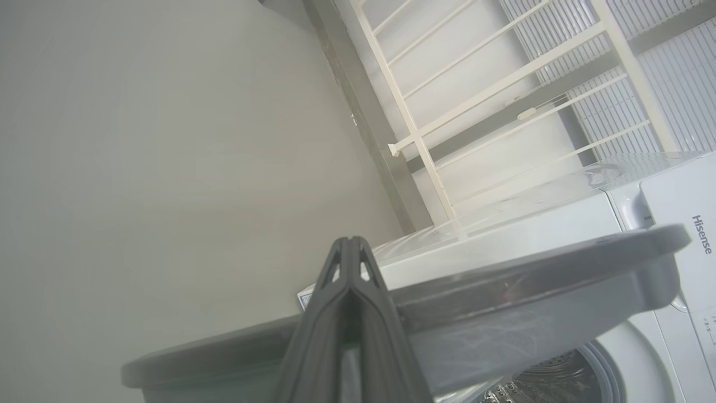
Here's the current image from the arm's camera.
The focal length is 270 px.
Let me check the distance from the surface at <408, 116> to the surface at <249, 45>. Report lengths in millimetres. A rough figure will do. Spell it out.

Seven hundred twenty-two millimetres.

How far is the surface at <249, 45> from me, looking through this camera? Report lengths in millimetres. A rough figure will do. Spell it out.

One thousand seventy-seven millimetres.

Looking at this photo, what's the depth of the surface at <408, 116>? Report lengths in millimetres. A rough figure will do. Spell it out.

One thousand two hundred twenty-nine millimetres.

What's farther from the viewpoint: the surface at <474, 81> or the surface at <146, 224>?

The surface at <474, 81>.

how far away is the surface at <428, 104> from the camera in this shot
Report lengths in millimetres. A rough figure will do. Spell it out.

One thousand two hundred eighteen millimetres.

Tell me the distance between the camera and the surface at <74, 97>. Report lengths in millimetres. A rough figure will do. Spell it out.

Five hundred twenty millimetres.

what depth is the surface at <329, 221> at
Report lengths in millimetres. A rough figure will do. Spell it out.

One thousand twenty-four millimetres.

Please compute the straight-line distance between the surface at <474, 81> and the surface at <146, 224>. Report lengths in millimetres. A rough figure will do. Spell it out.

One thousand two hundred fourteen millimetres.

